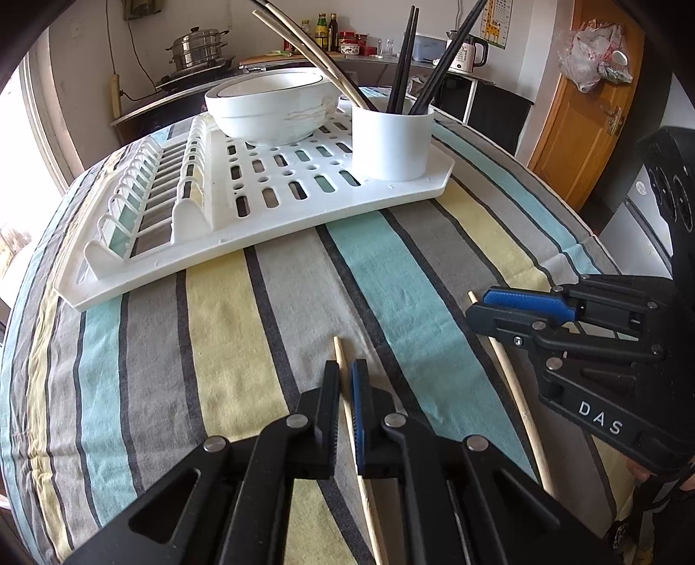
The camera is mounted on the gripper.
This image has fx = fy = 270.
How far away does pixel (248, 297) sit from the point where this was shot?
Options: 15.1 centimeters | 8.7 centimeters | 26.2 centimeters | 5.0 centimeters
15.1 centimeters
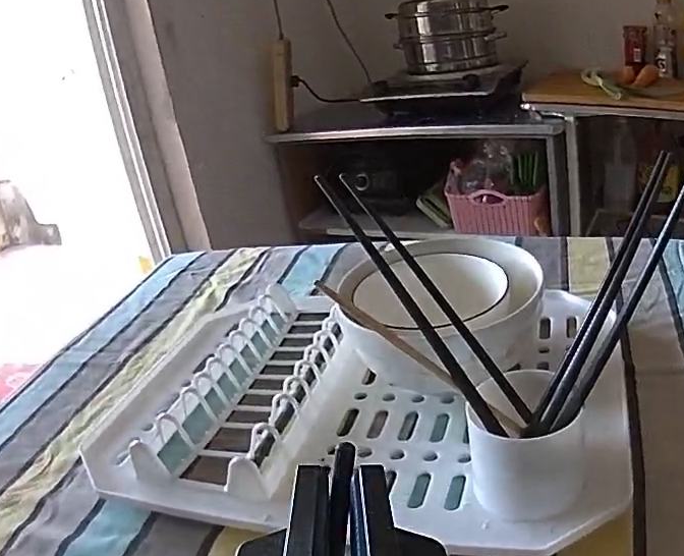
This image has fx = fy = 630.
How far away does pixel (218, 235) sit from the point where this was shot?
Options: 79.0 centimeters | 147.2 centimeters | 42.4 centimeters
147.2 centimeters
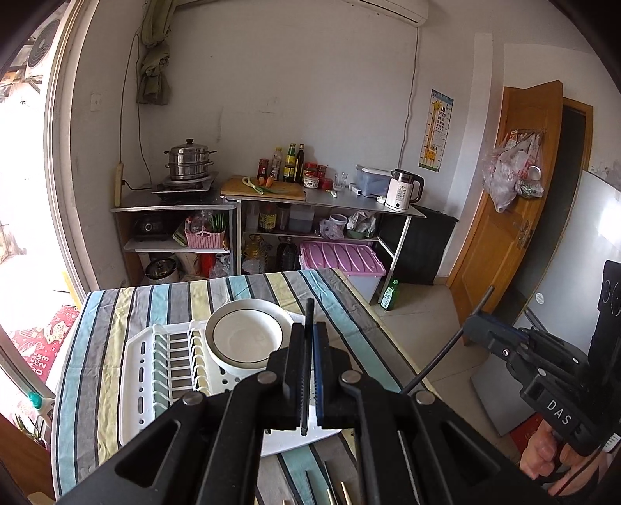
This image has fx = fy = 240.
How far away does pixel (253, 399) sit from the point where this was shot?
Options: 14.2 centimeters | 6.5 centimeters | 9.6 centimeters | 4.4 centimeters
6.5 centimeters
